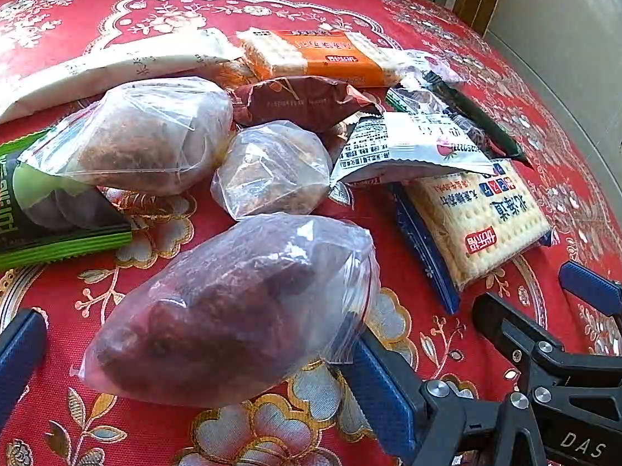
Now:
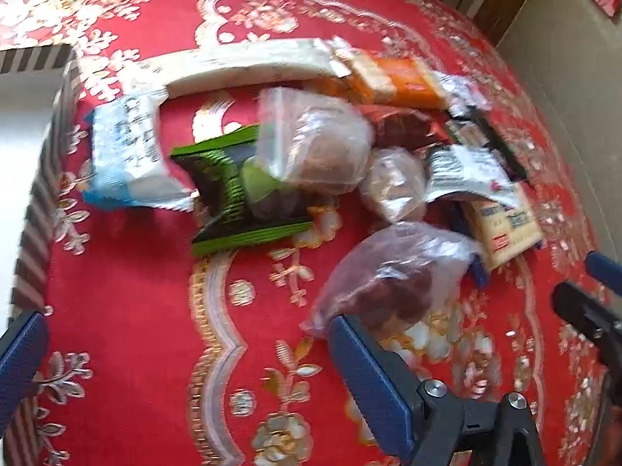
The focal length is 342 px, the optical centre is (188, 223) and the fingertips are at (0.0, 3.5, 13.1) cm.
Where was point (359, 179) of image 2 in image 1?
[197, 165]
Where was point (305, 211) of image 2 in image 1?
[123, 218]
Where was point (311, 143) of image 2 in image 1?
[105, 125]
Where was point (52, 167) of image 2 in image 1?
out of view
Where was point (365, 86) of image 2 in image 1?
[262, 64]
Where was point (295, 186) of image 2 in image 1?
[85, 182]
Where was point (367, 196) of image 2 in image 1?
[215, 187]
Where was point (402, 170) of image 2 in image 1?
[265, 145]
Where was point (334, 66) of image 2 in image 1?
[225, 50]
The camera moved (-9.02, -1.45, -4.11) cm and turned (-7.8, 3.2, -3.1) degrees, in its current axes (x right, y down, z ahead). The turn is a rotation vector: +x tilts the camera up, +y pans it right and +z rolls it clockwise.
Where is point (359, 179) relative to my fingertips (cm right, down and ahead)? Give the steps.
Match in image 1: (197, 165)
Lens distortion: too large to triangulate
Depth ≈ 15.7 cm
Right of the camera ≈ 8.7 cm
Down from the camera ≈ -2.2 cm
Offset = (right, down, depth) - fingertips = (8.7, -2.2, 15.7) - (0.0, 3.5, 13.1) = (8.7, -5.7, 2.6) cm
Would closing now pinch that exact spot? no
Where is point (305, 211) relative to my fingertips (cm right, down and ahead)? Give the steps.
Match in image 1: (123, 218)
Lens distortion: small
Corrected for the turn = (123, 218) rotated by (7.8, -3.2, 3.1) degrees = (104, 167)
Parallax in x = 104 - 305 = -201 px
Pixels from centre = 104 - 188 = -84 px
Depth = (focal length × move right - pixels from centre × move ahead) / parallax = (342 × (-9.02) - (-84) × (-4.11)) / (-201) = (-3084.84 - 345.24) / (-201) = -3430.08 / (-201) = 17.1 cm
Right of the camera ≈ 6.1 cm
Down from the camera ≈ -0.6 cm
Offset = (right, down, depth) - fingertips = (6.1, -0.6, 17.1) - (0.0, 3.5, 13.1) = (6.1, -4.1, 4.0) cm
Would closing now pinch that exact spot? no
